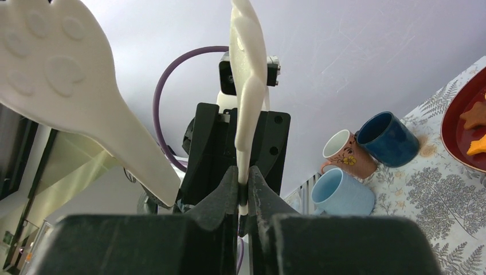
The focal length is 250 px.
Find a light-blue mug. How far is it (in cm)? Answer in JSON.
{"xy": [341, 197], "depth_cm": 47.3}
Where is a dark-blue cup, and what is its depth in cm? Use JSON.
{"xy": [385, 137], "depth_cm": 47.2}
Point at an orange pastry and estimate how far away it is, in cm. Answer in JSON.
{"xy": [474, 149], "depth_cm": 37.1}
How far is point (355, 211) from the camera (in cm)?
47.8
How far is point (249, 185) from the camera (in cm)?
11.0
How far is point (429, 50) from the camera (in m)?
0.571
